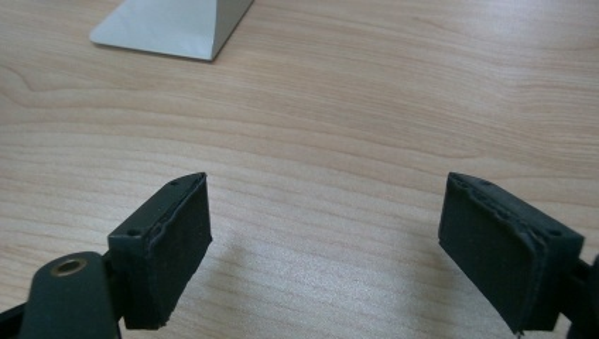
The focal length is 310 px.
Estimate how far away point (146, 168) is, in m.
0.132
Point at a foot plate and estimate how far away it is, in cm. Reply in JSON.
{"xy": [175, 24], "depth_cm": 18.0}
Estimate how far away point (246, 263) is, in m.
0.109
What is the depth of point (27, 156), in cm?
13.8
